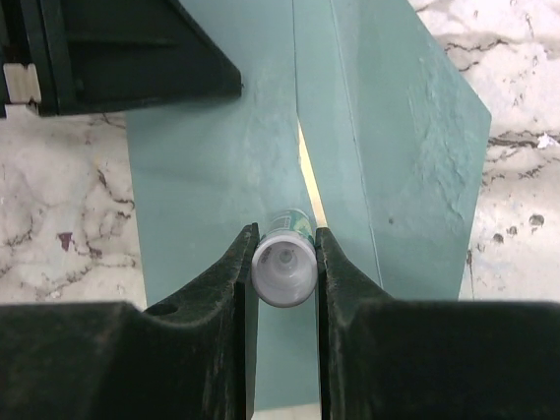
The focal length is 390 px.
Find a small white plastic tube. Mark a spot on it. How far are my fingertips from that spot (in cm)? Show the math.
Where the fingertips would meet: at (292, 237), depth ~ 14.9 cm
Small white plastic tube: at (283, 271), depth ~ 11.3 cm
Ahead = object depth - fingertip depth = 11.3 - 14.9 = -3.6 cm
Right of the fingertips ~ -0.1 cm
Down from the fingertips ~ 0.5 cm
Distance = sqrt(ahead**2 + right**2 + down**2) = sqrt((-3.6)**2 + (-0.1)**2 + 0.5**2) = 3.6 cm
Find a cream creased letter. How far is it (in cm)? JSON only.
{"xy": [306, 168], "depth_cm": 18.3}
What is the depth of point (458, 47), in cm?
18.6
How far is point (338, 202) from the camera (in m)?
0.181
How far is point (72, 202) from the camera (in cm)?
19.0
